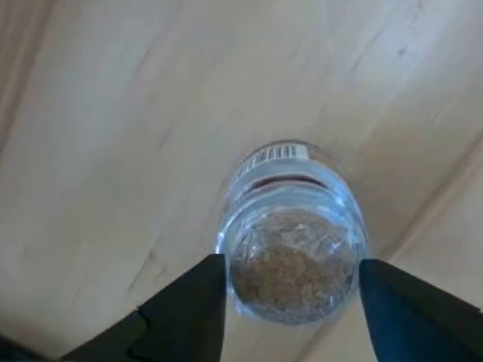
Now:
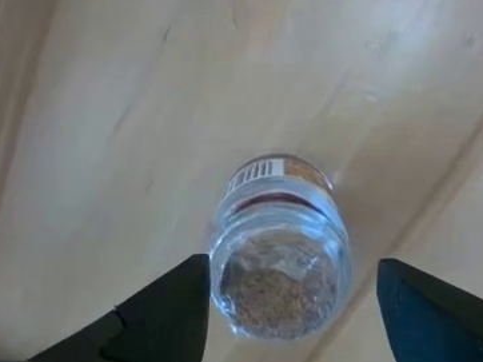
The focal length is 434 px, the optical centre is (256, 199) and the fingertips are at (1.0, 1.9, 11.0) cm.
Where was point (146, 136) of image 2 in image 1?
[162, 89]
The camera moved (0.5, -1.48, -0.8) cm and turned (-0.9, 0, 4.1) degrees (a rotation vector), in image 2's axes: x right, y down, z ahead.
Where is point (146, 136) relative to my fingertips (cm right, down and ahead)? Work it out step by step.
In image 1: (162, 89)
Lens distortion: small
Without the rotation = (162, 89) rotated by (0.9, 0, -4.1) degrees = (154, 89)
Shift in y = 89 − 136 = -47 px
Pixels from centre = 89 − 199 = -110 px
Depth = (focal length × move down − pixels from centre × move ahead) / shift = (434 × (-1.48) − (-110) × (-0.8)) / (-47) = (-642.32 − 88) / (-47) = -730.32 / (-47) = 15.5 cm
Right of the camera = (x − centre x) × depth / focal length = (146 − 256) × 15.5 / 434 = -3.9 cm
Down from the camera = (y − centre y) × depth / focal length = (136 − 199) × 15.5 / 434 = -2.2 cm
Offset = (right, down, depth) − fingertips = (-3.9, -2.2, 15.5) − (1.0, 1.9, 11.0) = (-4.9, -4.1, 4.5) cm
Between the fingers? no
